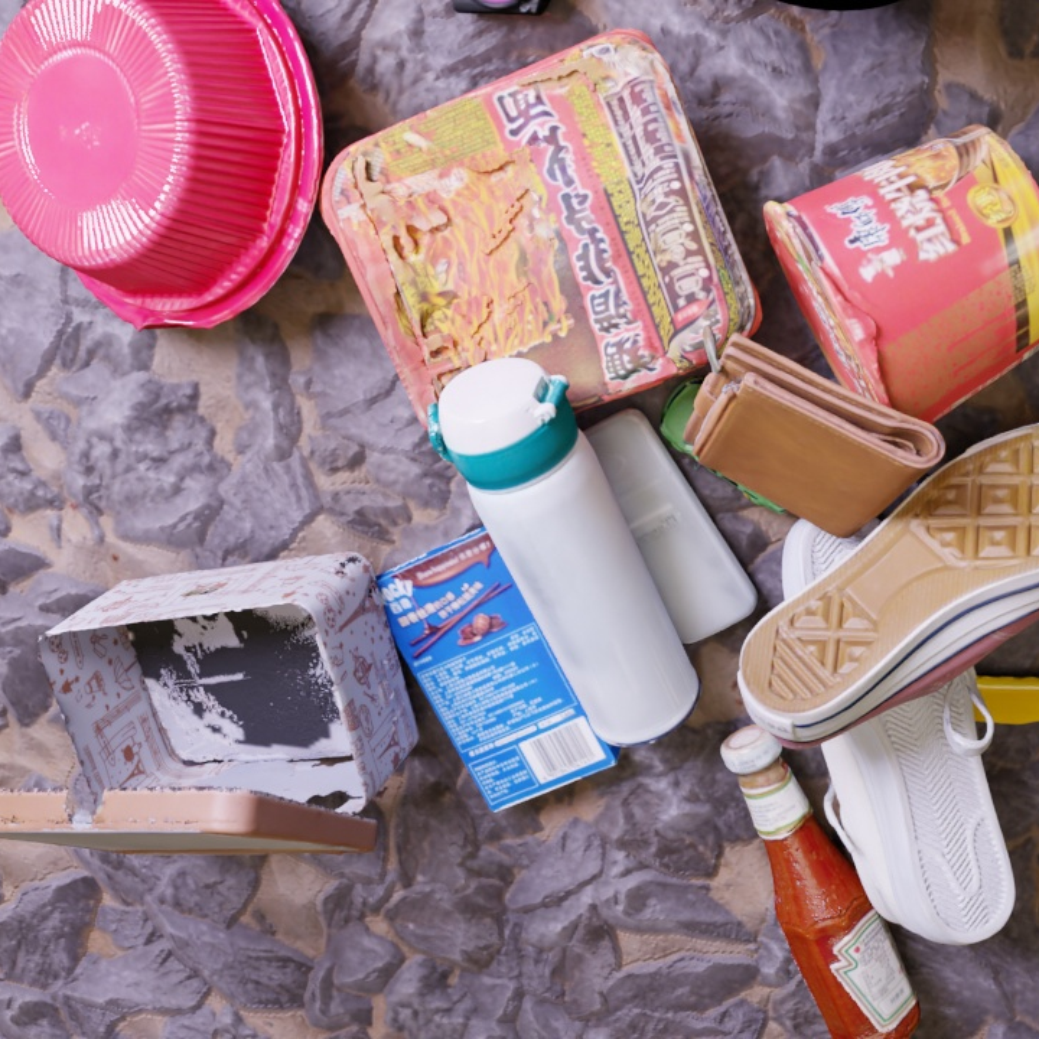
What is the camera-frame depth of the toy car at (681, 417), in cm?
71.4
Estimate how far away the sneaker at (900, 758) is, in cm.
73.5
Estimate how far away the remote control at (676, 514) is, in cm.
73.5
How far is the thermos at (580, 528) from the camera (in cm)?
68.0
